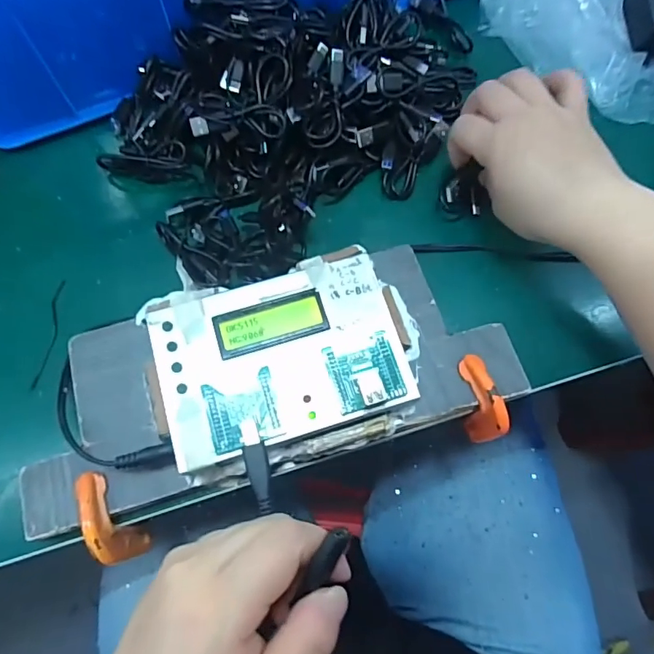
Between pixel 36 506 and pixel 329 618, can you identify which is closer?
pixel 329 618

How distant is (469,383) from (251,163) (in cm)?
23.2

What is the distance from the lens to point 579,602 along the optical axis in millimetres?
413

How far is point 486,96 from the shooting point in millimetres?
321

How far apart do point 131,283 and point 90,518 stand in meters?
0.163

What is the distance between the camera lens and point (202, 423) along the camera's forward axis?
271mm

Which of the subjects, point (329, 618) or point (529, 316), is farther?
point (529, 316)

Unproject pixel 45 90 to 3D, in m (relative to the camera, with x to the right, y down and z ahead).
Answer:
(-0.203, -0.171, 0.352)

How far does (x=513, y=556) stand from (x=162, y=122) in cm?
45.4

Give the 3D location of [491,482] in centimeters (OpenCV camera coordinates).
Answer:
(15.7, 14.8, 45.6)

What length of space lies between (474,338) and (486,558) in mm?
218

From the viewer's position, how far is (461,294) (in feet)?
1.142

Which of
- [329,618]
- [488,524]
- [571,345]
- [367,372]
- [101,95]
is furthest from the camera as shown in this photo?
[488,524]

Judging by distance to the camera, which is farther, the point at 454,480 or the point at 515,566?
the point at 454,480

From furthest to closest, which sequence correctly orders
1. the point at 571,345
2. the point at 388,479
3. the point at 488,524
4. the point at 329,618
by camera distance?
the point at 388,479 → the point at 488,524 → the point at 571,345 → the point at 329,618

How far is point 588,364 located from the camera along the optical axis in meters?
0.327

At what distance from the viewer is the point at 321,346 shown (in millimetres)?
286

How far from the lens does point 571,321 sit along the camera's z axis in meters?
0.351

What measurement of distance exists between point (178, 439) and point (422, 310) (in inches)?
6.81

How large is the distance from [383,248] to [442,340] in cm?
7.6

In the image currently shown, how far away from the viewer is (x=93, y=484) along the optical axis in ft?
0.917

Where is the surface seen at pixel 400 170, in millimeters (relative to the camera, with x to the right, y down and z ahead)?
(57, -120, 370)

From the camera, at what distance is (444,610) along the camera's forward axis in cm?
39.5
